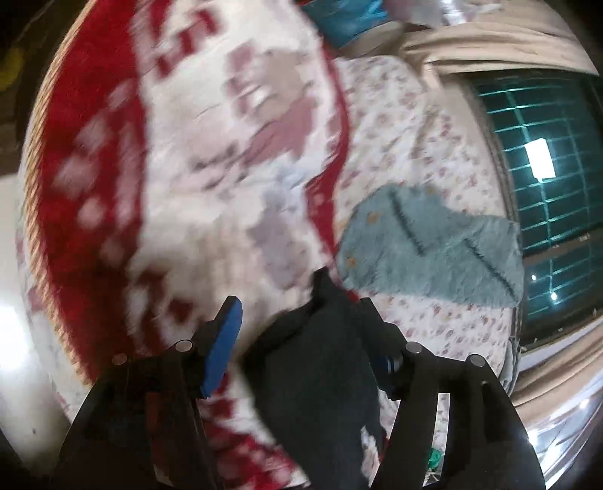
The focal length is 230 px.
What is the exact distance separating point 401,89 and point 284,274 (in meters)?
0.618

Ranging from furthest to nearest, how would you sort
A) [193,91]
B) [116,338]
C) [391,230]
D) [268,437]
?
[391,230] > [268,437] > [193,91] > [116,338]

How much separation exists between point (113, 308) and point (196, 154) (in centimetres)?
12.9

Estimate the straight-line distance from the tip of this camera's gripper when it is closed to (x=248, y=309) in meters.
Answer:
0.074

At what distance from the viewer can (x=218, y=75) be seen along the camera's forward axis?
0.132 meters

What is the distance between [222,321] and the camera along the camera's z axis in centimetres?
9.5

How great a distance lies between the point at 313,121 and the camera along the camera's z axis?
282mm

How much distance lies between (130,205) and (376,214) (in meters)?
0.472

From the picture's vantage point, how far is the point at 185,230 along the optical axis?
0.164 meters

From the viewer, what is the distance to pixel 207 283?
16.4 centimetres

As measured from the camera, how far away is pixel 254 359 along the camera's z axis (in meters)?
0.175

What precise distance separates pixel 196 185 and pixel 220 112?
2.58 inches

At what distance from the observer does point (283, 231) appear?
294 mm

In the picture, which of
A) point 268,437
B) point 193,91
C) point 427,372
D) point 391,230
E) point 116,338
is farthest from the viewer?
point 391,230

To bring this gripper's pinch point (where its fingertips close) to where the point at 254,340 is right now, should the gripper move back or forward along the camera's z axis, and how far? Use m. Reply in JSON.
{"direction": "forward", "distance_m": 0.054}

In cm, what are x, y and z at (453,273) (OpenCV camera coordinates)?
(41.9, 7.2, 52.3)

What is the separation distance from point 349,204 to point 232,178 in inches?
13.34

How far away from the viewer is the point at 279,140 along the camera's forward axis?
23.9 centimetres

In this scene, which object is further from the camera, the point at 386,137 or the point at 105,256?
the point at 386,137

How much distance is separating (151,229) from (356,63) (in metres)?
0.721

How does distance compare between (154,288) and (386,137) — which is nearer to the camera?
(154,288)

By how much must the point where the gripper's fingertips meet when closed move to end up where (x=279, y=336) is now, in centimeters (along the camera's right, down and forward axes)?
(-1.7, 4.7, 7.1)

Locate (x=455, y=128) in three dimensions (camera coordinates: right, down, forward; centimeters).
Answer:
(45.3, -34.1, 49.1)

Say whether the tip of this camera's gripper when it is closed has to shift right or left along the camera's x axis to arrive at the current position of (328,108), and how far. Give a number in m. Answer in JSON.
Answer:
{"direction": "right", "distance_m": 0.047}

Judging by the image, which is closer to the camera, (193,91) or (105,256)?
(105,256)

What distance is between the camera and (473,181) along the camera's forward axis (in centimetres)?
50.1

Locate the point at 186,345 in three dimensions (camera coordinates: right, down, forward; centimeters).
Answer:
(-4.3, 3.8, 7.6)
